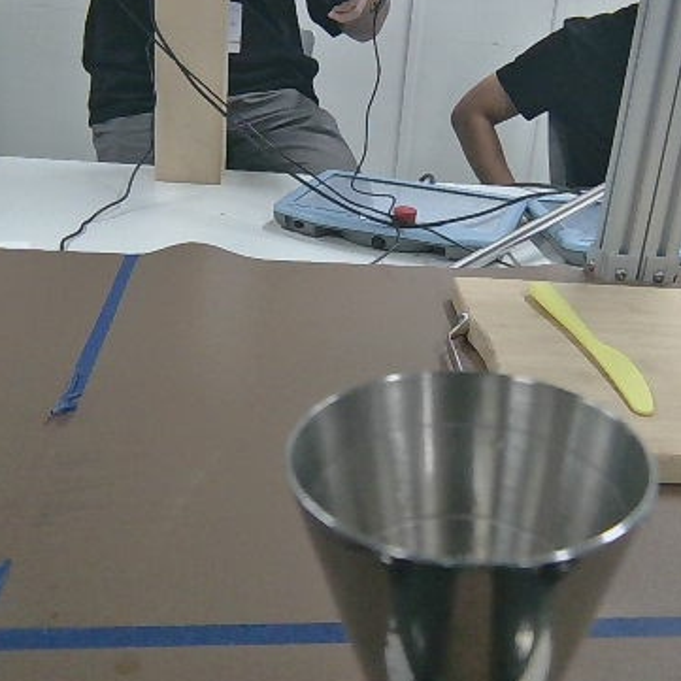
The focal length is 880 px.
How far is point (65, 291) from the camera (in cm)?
59.8
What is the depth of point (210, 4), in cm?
118.7
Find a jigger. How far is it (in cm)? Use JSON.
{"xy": [472, 502], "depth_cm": 21.2}
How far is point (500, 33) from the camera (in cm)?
254.1
